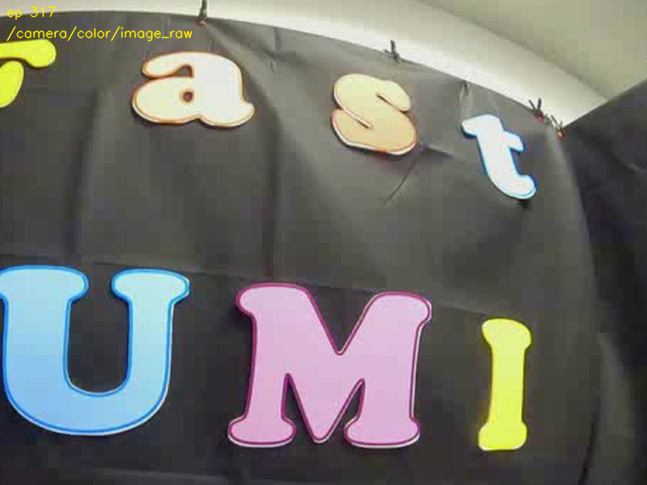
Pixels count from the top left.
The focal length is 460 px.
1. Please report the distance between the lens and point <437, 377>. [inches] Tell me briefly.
Estimated at 32 inches.
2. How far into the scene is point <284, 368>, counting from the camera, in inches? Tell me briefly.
Depth: 28 inches.
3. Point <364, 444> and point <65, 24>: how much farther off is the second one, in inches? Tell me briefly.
That's about 6 inches.
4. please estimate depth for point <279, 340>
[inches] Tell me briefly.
The camera is 28 inches from point <279, 340>.
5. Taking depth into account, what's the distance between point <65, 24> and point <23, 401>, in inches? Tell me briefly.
Roughly 38 inches in a straight line.
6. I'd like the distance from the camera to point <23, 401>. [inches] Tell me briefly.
That's 21 inches.
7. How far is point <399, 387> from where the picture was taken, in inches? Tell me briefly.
30 inches, roughly.
